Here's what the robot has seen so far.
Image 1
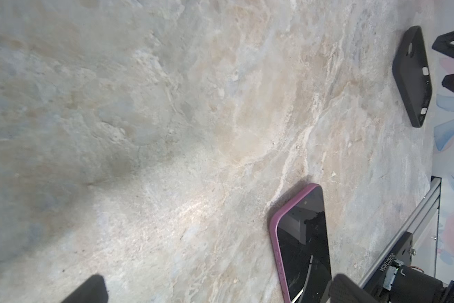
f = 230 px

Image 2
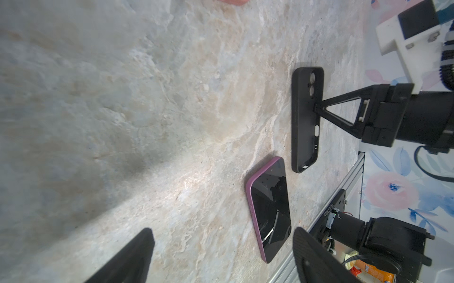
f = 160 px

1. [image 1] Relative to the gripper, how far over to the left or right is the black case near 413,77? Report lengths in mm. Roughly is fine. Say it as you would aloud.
Three hundred millimetres to the right
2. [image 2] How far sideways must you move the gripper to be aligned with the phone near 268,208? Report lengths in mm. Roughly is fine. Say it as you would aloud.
Sixty-five millimetres to the right
